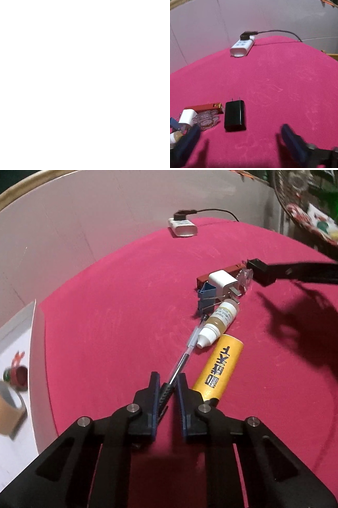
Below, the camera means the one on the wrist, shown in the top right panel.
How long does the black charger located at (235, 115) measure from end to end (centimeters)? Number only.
4.6
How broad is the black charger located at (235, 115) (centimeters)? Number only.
3.0
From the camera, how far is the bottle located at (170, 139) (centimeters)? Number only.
13.4
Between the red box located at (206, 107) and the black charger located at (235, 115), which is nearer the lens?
black charger
